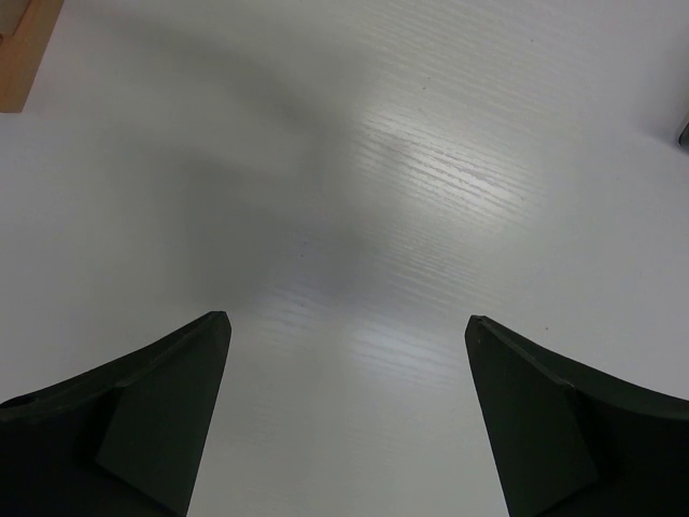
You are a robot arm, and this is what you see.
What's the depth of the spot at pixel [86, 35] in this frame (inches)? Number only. 7.6
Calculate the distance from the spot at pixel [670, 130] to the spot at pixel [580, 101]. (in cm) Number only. 5.2
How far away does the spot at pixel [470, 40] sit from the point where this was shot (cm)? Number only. 19.9
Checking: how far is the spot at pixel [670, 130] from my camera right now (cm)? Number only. 21.6
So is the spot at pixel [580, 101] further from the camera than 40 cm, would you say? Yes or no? No.
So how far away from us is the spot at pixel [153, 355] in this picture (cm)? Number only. 10.2
